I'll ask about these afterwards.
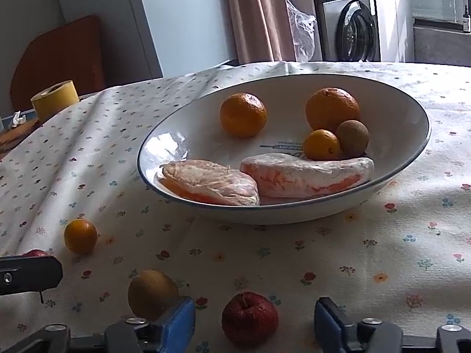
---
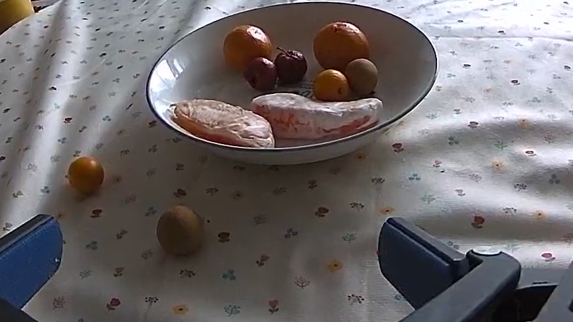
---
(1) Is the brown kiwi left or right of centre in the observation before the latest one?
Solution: Right
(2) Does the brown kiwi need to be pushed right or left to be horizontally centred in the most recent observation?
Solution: Right
